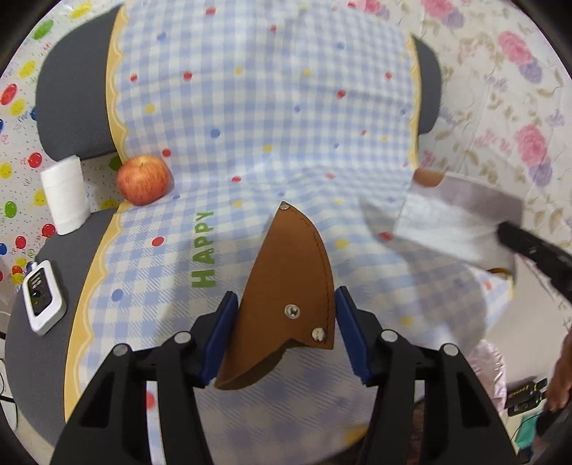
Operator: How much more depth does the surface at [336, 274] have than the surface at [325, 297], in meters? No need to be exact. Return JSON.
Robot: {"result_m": 0.08}
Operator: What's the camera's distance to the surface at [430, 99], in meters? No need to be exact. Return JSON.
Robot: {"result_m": 0.35}
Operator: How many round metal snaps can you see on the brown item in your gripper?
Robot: There are two round metal snaps on it.
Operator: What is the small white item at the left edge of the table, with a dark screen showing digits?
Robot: A digital clock
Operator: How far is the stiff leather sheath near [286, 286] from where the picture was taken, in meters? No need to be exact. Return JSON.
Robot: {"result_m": 0.12}
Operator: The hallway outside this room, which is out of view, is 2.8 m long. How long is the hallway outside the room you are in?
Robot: 2.8 m
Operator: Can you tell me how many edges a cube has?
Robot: Twelve edges
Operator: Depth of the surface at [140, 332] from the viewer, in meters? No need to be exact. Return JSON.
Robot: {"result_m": 0.14}
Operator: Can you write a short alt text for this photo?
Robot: A black gripper holds a brown object over a table with a blue and white checked tablecloth.
